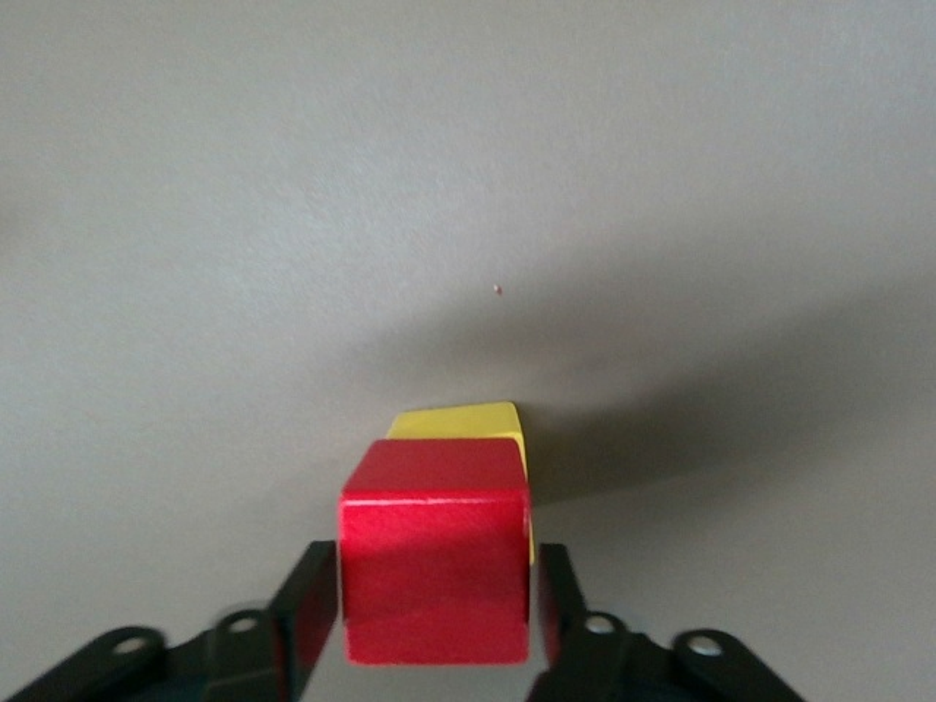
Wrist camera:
What's the spacing between the jaw tips and the red block? Roughly is fine.
=> roughly 0.03 m
